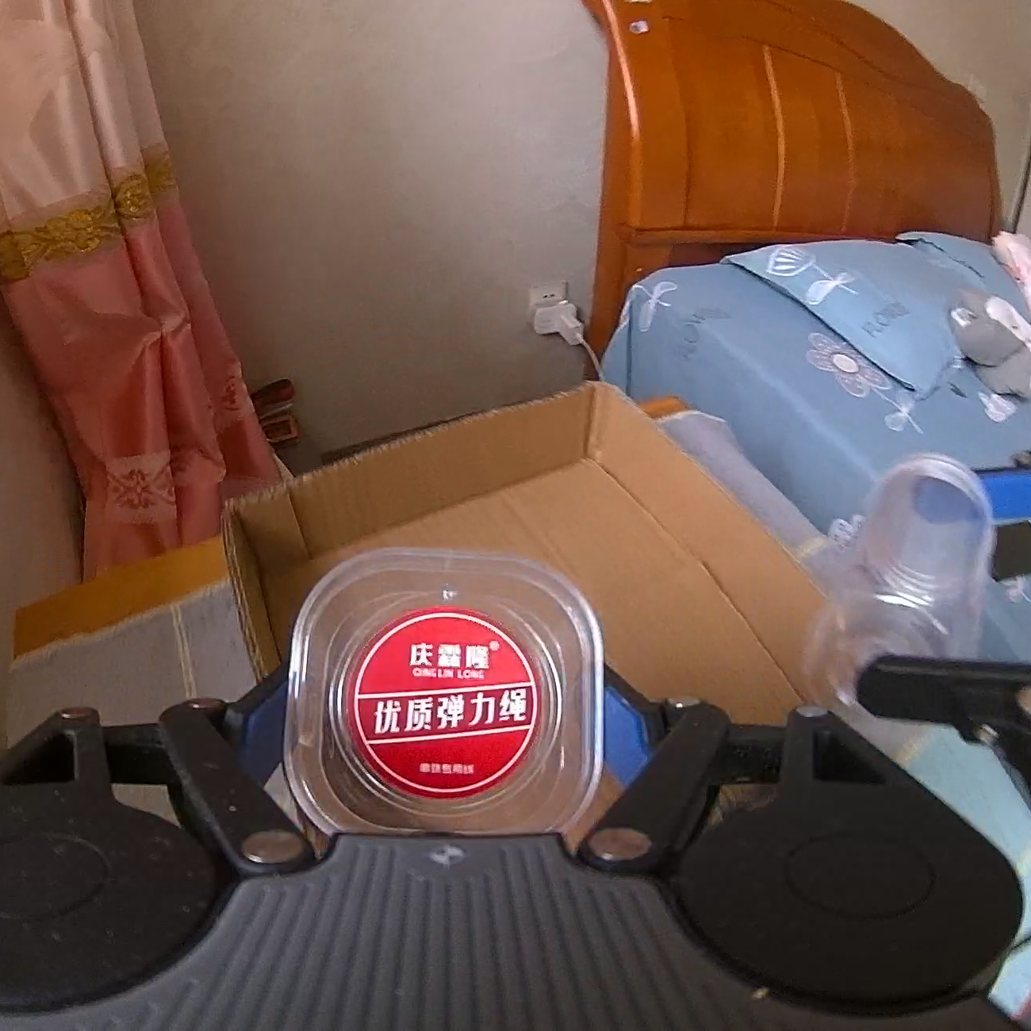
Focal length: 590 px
* **the cardboard box seen at (573, 481) depth value:** 0.387 metres
* **width of the round red label seen at (442, 692):** 0.042 metres
* **dist the cardboard box seen at (573, 481) to the round red label seen at (442, 692):** 0.283 metres
